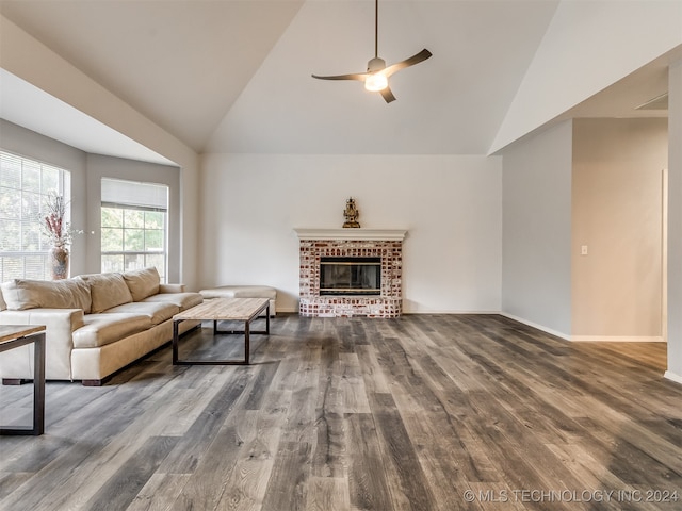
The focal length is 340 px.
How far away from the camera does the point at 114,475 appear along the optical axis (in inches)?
65.0

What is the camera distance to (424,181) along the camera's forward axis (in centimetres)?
611

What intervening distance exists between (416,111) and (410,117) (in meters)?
0.13

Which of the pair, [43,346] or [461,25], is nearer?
[43,346]

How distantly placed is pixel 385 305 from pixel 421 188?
86.8 inches

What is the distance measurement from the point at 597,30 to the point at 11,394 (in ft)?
20.5

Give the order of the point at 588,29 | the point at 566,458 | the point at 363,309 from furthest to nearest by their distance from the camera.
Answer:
the point at 363,309, the point at 588,29, the point at 566,458

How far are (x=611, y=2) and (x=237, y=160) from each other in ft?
17.7

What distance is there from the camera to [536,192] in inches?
196

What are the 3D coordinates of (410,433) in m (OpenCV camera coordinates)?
(0.43, 1.09, 2.05)

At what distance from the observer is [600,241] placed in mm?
4242

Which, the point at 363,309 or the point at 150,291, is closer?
the point at 150,291

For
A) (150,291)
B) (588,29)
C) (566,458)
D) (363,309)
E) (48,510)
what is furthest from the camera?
(363,309)

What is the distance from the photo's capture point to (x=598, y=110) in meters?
3.89

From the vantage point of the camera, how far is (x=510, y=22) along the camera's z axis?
4160 millimetres

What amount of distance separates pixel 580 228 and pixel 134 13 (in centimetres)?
536

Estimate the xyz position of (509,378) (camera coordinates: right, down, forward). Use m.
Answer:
(1.50, 1.09, 2.98)

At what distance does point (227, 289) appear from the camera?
5504 millimetres

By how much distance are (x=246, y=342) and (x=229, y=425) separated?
1.19m

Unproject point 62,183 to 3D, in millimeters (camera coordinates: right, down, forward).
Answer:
(-3720, -960, 4488)

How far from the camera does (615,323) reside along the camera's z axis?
4.24 meters

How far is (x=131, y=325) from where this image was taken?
3191 millimetres

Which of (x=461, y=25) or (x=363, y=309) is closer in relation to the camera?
(x=461, y=25)
